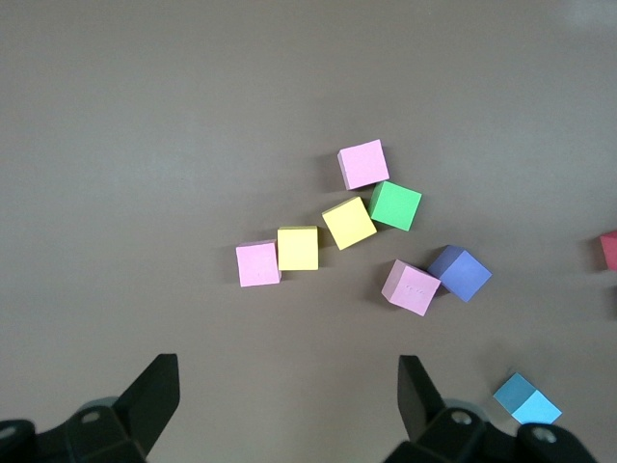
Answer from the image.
Suppose the pink foam cube at [257, 265] stays put and the pink block at [362, 161] gets nudged away from it. Seen from the camera, does the pink block at [362, 161] slide right or left? -> right
Suppose someone at the camera is told the pink foam cube at [257, 265] is leftward of the pink block at [362, 161]. Were they told the truth? -> yes
